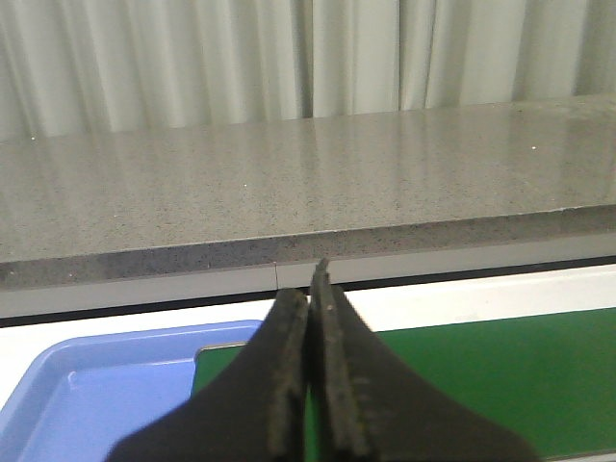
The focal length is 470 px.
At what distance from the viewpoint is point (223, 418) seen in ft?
0.212

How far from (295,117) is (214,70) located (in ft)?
0.731

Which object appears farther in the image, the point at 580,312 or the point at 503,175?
the point at 503,175

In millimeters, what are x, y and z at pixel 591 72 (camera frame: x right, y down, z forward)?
(723, -350, 1217)

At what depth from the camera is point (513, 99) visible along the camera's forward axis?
120.3 cm

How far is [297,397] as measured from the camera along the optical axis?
0.082m

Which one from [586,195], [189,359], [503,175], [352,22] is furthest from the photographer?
[352,22]

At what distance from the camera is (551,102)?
1.155 meters

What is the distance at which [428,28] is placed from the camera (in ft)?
3.639

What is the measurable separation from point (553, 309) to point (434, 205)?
0.191 metres

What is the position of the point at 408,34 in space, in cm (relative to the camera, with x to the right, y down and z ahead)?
(23.6, -41.5, 112.1)

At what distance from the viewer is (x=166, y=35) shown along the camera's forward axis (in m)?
1.068

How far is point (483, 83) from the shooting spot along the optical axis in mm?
1207

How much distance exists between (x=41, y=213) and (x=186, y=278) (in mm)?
275

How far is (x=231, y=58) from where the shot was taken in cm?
110.0

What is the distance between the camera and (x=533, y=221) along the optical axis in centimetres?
61.5

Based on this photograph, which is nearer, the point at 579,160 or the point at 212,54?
the point at 579,160

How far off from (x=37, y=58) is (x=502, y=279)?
1.073 meters

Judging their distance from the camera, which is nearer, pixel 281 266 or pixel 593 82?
pixel 281 266

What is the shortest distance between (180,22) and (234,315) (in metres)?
0.745

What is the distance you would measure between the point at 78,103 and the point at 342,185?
0.774 m

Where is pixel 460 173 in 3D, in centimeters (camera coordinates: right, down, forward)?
(24.1, -5.7, 75.1)

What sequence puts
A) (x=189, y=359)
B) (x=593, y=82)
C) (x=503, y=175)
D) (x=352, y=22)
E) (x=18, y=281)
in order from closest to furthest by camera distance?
(x=189, y=359), (x=18, y=281), (x=503, y=175), (x=352, y=22), (x=593, y=82)
